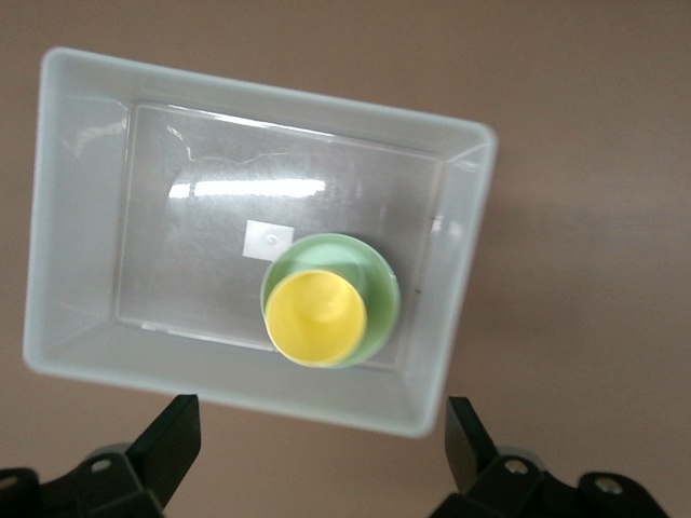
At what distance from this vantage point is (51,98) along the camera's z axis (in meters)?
0.303

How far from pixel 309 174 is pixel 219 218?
0.097 metres

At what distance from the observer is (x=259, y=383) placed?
1.173 ft

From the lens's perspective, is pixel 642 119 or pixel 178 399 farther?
pixel 642 119

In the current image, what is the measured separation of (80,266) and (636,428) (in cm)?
56.5

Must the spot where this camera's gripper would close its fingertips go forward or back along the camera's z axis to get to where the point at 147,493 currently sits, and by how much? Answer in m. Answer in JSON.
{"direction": "back", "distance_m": 0.077}

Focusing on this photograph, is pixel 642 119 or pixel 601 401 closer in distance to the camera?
pixel 642 119

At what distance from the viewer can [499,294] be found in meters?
0.414

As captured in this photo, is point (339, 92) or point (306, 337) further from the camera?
point (339, 92)

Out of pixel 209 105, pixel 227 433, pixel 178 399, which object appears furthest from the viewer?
pixel 227 433

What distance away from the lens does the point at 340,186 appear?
399mm

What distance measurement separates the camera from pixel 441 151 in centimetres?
37.9

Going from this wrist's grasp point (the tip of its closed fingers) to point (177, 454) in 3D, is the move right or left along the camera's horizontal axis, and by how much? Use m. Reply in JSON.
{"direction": "left", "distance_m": 0.044}

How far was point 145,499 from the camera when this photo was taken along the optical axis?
0.281ft

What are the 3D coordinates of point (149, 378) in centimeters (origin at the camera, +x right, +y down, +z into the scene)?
(-16.0, 9.2, 33.4)

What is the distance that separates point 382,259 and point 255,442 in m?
0.235

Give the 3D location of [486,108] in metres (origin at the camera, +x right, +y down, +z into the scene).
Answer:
(0.129, -0.145, 0.390)

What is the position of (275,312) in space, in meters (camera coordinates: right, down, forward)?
(-0.056, 0.038, 0.324)

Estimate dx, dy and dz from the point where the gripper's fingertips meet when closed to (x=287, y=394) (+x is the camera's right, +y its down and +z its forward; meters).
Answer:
(-0.041, 0.047, 0.183)

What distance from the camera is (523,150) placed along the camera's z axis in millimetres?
395

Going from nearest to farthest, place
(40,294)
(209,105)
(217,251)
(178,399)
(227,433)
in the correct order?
(178,399)
(40,294)
(209,105)
(217,251)
(227,433)

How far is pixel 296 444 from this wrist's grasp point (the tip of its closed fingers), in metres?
0.303

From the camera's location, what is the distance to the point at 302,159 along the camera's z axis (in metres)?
0.396

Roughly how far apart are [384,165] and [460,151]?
7.6cm

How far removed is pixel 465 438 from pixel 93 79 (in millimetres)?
377

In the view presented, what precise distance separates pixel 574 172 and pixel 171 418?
1.328ft

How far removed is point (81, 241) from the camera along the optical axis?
0.361 meters
